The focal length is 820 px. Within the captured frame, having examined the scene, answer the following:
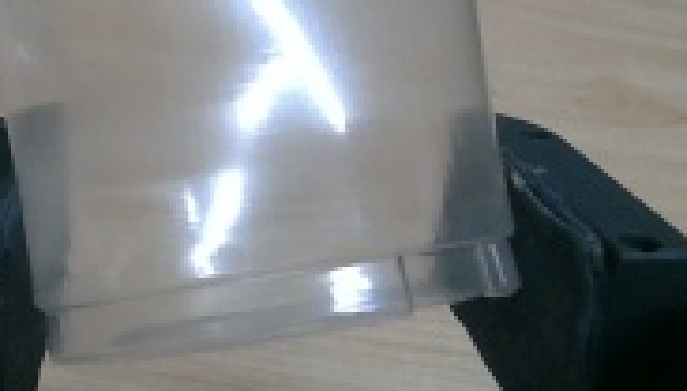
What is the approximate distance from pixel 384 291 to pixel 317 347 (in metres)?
0.120

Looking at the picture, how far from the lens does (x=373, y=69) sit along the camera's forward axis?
7.4cm

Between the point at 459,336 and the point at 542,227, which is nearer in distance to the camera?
the point at 542,227

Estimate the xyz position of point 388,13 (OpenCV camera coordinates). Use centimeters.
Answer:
(0.4, -1.6, 7.4)

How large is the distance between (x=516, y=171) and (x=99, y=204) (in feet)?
0.144

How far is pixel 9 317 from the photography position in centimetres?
6.9

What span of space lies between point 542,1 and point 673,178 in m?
0.095

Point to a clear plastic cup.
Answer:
[227,1]

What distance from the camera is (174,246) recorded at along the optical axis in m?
0.070

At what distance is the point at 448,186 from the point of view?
7.8 cm

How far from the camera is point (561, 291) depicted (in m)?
0.081

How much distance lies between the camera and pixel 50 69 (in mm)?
71

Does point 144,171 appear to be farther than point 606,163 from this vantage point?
No

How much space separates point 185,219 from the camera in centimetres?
7.0

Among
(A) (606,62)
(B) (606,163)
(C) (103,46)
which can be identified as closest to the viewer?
(C) (103,46)

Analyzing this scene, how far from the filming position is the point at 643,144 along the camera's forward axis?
11.09 inches

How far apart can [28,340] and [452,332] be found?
14.4cm

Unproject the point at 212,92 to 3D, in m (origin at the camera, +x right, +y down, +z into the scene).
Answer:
(-0.012, -0.009, 0.071)
